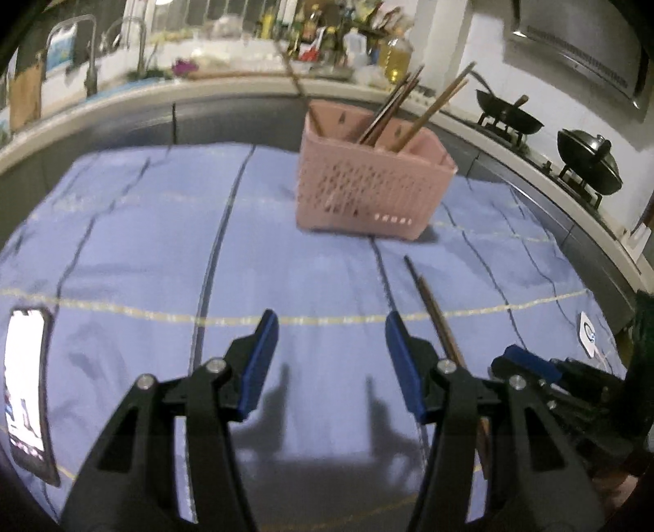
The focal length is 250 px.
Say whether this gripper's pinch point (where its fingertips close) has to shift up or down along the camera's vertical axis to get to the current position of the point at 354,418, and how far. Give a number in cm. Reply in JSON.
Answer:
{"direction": "down", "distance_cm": 7.5}

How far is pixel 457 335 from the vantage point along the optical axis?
0.712 feet

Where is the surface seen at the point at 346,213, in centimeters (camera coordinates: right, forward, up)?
(1.6, 26.2, 4.7)

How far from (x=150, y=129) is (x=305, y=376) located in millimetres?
604

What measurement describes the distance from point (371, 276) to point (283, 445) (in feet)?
0.562

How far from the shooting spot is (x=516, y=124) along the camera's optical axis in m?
0.632

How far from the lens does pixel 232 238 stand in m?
0.236

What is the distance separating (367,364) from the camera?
0.181m

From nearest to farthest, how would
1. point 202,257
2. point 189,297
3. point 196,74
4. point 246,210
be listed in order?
1. point 189,297
2. point 202,257
3. point 246,210
4. point 196,74

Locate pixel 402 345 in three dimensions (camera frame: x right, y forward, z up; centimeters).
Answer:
(2.9, 9.6, -3.5)

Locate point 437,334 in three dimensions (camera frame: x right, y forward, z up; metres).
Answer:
(0.099, 0.213, -0.070)

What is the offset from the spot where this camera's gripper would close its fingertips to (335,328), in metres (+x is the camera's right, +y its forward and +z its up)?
(0.004, 0.066, -0.021)

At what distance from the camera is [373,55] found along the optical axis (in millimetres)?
850

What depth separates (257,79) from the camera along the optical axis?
50.9cm

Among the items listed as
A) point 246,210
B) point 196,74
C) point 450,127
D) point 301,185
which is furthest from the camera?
point 450,127

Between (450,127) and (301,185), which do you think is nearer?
(301,185)

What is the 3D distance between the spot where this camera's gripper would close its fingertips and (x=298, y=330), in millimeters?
66

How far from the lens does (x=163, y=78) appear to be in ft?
1.683

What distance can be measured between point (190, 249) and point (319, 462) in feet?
0.684

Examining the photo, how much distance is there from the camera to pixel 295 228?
26.9cm

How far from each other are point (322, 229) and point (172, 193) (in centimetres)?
19.7

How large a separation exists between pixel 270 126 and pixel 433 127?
0.528 metres

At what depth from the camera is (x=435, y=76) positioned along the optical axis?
0.964 metres

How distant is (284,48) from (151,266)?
45.91 inches

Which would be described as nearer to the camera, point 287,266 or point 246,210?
point 287,266

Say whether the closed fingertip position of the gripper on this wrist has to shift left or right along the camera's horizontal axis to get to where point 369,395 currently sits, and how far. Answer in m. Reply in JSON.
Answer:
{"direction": "right", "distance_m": 0.028}

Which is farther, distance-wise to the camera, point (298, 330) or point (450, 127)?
point (450, 127)
